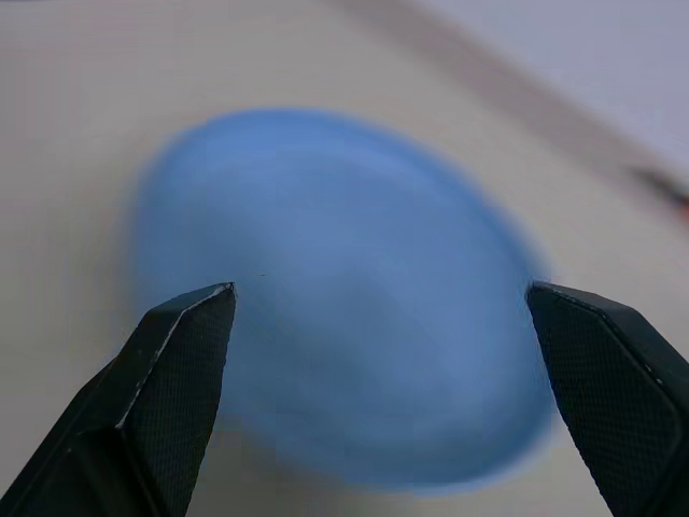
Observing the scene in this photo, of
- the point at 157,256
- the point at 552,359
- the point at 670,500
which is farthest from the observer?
the point at 157,256

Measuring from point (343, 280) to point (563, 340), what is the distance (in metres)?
0.110

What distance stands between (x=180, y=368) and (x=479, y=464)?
0.116 metres

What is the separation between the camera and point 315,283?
0.178 metres

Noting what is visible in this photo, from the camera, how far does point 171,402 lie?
0.067 meters

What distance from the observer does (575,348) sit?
3.19 inches

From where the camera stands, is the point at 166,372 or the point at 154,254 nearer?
the point at 166,372

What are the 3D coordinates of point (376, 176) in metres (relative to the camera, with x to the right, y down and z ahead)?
(0.018, -0.048, 0.240)

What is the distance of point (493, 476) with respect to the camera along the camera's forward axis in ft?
0.467

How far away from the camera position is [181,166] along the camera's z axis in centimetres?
17.7

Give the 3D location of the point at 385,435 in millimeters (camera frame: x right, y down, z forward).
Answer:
(14, 59, 142)

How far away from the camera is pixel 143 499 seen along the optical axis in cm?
6.1

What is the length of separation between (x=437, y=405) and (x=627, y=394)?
99mm

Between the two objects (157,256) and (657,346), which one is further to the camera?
(157,256)

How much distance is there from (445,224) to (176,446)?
0.655ft

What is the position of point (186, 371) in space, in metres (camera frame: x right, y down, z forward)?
(-0.027, 0.019, 0.073)

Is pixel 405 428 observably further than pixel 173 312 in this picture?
Yes

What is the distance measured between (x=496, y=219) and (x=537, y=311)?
0.169 metres

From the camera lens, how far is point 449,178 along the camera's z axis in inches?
10.12

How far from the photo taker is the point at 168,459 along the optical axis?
65 mm

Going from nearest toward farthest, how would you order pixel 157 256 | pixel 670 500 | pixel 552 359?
pixel 670 500, pixel 552 359, pixel 157 256

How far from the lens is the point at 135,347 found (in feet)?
0.222
